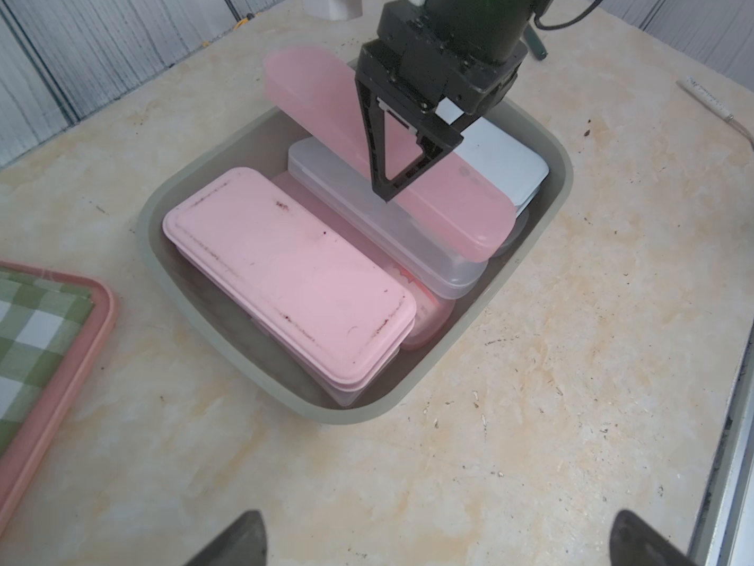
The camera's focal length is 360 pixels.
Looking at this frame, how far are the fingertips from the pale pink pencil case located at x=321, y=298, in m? 0.201
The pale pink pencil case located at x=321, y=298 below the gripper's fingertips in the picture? no
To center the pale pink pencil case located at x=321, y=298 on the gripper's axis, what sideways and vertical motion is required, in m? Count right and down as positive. [-0.078, 0.023]
